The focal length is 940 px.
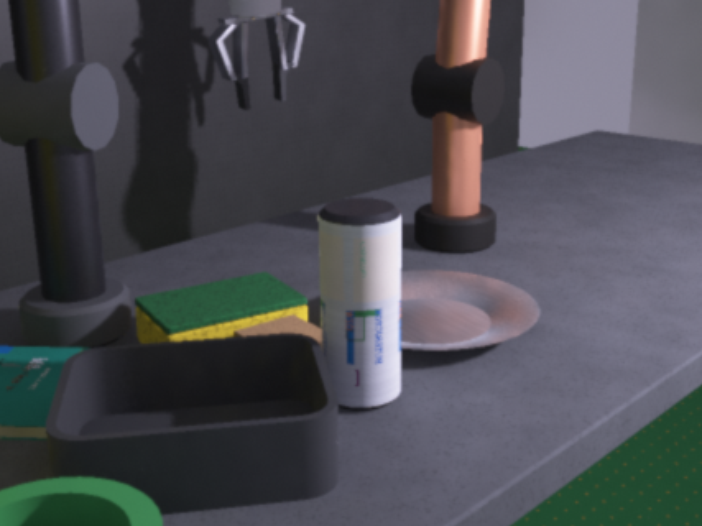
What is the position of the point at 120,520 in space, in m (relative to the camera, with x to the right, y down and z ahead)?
(-0.106, 0.119, 0.438)

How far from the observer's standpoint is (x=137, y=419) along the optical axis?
609 millimetres

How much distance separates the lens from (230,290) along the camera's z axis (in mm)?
741

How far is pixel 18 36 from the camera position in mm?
662

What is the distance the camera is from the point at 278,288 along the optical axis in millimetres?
743

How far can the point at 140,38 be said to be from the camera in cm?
108.2

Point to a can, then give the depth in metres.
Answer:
[360, 299], 0.594 metres

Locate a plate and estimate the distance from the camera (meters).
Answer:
[461, 311], 0.778 meters

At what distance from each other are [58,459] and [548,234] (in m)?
0.631

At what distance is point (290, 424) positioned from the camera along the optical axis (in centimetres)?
50.8

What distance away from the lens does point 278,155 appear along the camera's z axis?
4.186 feet

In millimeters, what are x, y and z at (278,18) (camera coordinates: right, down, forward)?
(-81, -274, 1044)

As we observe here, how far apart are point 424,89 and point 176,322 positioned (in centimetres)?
37.1

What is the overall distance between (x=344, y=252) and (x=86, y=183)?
234 millimetres

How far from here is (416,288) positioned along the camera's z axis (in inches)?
32.16
